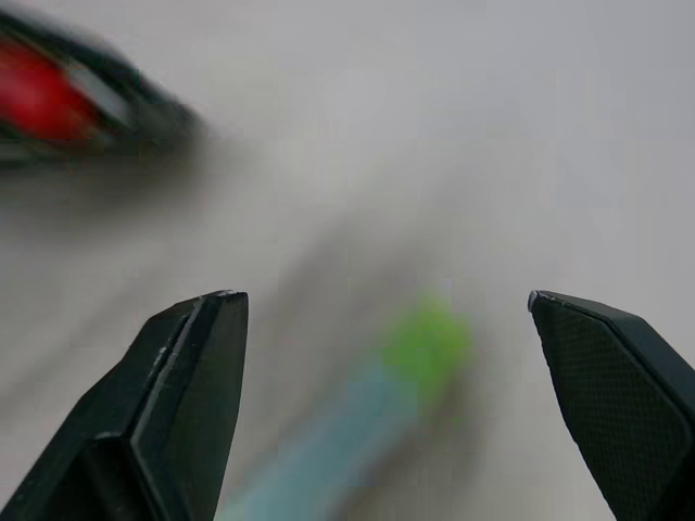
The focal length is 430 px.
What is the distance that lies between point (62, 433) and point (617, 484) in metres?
0.09

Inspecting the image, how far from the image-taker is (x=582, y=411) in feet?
0.27

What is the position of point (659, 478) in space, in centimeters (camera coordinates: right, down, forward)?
(4.6, 3.1, 6.1)

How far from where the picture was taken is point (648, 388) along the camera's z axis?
0.206 feet

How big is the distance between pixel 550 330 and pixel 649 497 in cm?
3.7

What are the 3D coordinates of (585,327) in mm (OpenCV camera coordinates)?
(46, 13, 80)

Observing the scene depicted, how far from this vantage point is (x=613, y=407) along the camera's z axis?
0.07 metres

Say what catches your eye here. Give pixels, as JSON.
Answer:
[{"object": "highlighter", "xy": [369, 424]}]

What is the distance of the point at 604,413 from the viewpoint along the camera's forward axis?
0.07 meters

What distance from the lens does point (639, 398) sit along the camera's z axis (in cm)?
6.5

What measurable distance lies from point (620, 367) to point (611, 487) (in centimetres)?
2.2

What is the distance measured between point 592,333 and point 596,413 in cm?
1.4

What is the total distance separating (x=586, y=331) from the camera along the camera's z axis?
0.08m

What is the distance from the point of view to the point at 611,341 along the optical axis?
2.82 inches

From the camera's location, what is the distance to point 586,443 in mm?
80

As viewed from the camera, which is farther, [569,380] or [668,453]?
[569,380]
